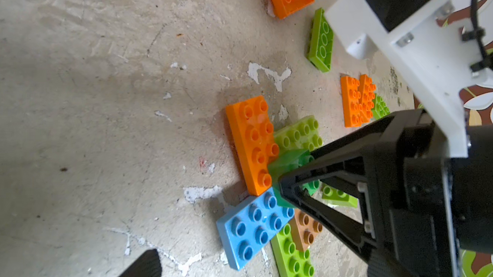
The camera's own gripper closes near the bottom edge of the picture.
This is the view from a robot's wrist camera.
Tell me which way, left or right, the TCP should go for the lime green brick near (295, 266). right
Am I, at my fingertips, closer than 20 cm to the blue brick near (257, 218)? yes
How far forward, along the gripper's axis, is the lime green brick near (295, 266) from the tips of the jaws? 7.7 cm
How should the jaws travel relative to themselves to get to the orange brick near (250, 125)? left 1.3 cm, up 0.3 cm, forward 10.2 cm
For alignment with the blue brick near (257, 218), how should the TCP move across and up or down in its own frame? left 0.8 cm, down 5.0 cm
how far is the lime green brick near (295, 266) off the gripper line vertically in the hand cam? down 11.2 cm
